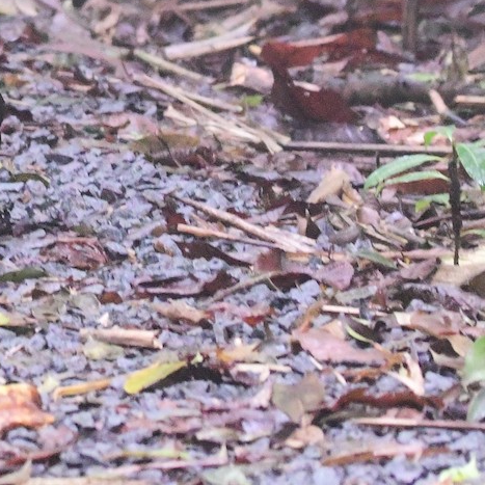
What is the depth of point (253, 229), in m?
12.430
